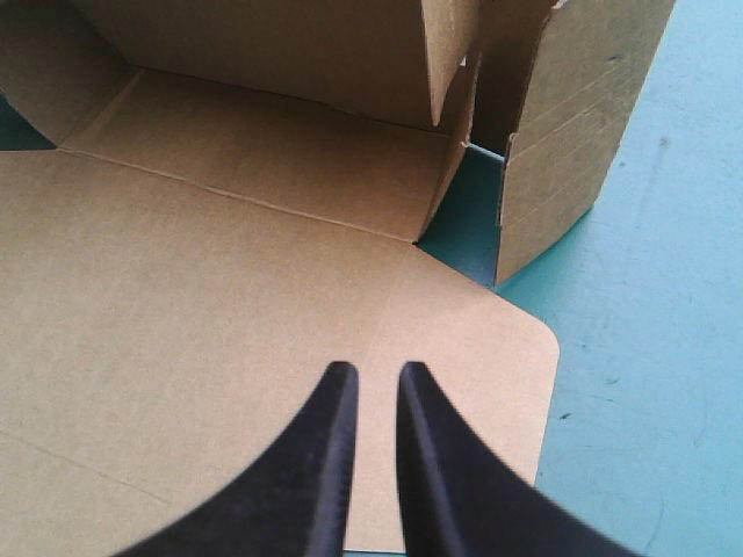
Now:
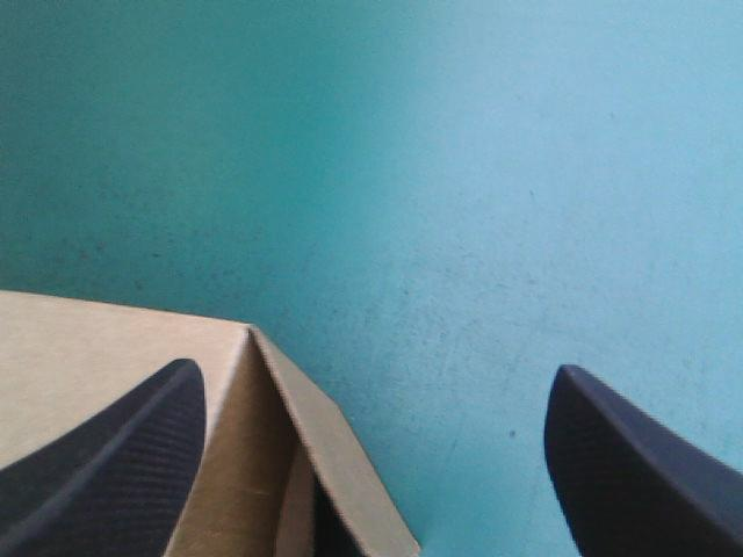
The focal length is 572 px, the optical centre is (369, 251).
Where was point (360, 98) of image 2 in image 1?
out of view
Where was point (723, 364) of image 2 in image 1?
out of view
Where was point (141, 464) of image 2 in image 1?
on the gripper
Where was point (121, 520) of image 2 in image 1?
on the gripper
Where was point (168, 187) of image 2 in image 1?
out of view
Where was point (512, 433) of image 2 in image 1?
[619, 158]
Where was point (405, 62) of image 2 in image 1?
out of view
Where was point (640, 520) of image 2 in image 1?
on the gripper
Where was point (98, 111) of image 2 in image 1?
out of view
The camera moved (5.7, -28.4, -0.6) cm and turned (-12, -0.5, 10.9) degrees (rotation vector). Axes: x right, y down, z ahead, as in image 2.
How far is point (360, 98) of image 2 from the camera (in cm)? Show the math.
Same point in image 1: out of view, so can't triangulate
Depth by eye ≈ 47.2 cm
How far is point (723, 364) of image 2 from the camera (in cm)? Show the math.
Same point in image 1: out of view, so can't triangulate
Depth by eye ≈ 36.1 cm
